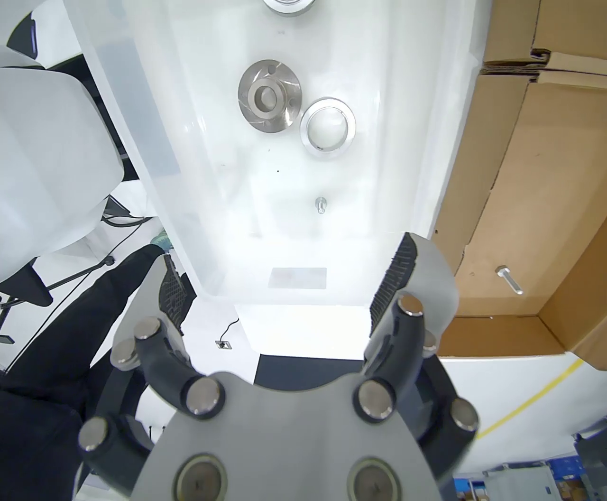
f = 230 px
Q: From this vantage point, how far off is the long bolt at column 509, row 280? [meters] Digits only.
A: 0.267
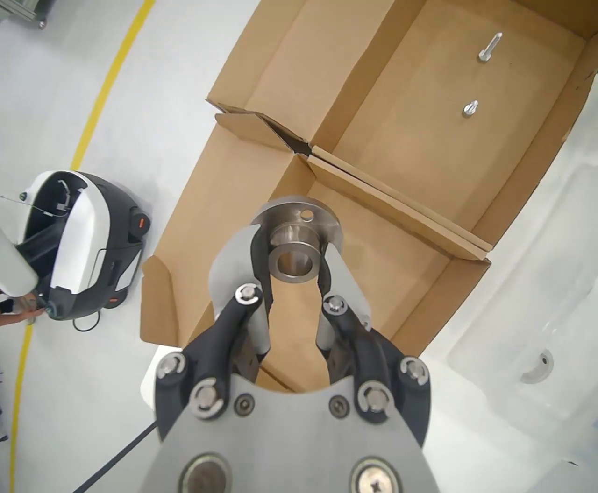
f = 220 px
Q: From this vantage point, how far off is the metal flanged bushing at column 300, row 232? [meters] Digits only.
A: 0.120
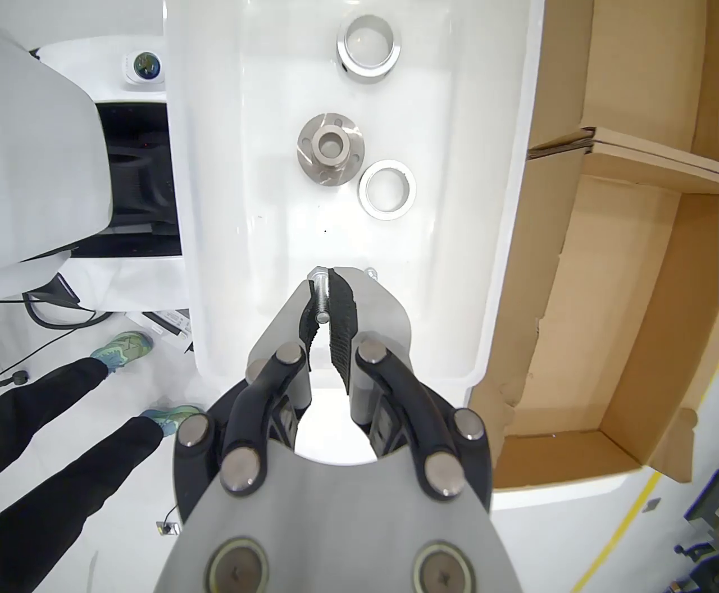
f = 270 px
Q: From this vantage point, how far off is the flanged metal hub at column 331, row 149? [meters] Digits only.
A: 0.216
